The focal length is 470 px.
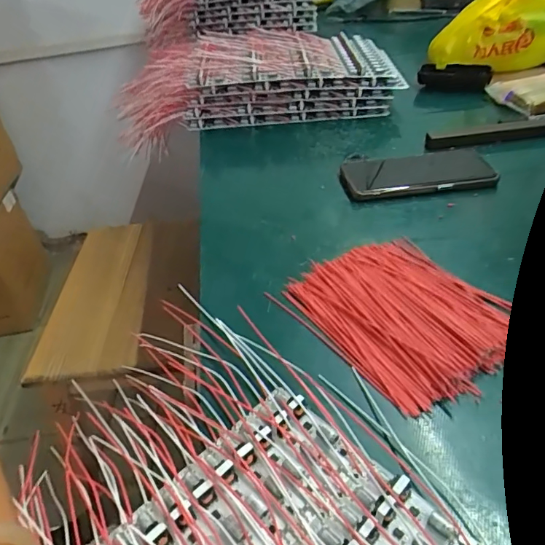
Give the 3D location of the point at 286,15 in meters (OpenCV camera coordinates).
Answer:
(0.031, -0.555, 1.005)

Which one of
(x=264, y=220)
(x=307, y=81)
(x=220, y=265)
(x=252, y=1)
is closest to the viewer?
(x=220, y=265)

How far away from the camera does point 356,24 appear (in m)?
1.01

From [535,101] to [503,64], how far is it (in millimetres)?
145

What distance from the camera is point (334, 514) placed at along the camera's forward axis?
0.25m

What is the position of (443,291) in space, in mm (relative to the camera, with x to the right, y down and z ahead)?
(134, 15, 366)

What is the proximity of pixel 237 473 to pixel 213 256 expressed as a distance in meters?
0.21

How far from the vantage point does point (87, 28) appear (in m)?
1.15

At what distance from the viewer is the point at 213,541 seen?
0.783 feet

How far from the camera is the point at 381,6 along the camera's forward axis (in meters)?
1.04

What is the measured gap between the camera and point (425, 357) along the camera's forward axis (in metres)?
0.32

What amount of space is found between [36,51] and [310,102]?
947mm

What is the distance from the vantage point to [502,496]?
257mm

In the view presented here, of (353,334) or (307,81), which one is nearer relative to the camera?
(353,334)

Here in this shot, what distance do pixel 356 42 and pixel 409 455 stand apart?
2.134 feet

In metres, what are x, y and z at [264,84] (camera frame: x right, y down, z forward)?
(-0.012, -0.263, 0.649)

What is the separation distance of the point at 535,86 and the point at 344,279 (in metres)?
0.46

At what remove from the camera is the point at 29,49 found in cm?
122.7

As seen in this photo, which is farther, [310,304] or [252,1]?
[252,1]

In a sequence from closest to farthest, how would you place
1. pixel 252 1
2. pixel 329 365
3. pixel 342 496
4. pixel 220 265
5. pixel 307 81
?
pixel 342 496 < pixel 329 365 < pixel 220 265 < pixel 307 81 < pixel 252 1

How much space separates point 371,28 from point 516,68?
38.1 centimetres

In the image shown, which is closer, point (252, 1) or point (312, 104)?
point (312, 104)

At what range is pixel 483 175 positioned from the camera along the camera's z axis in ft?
1.66
